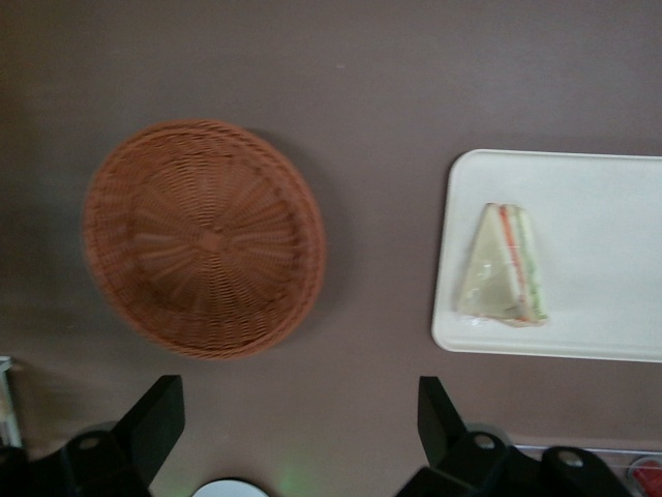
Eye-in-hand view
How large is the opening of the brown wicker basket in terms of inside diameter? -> approx. 27.5cm
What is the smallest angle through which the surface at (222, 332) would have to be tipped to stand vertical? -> approx. 45 deg
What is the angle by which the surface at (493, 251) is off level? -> approx. 5 deg
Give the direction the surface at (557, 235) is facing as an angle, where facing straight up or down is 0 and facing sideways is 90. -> approx. 1 deg
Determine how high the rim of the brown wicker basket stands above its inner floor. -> approx. 4.3cm
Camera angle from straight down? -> approx. 16 deg
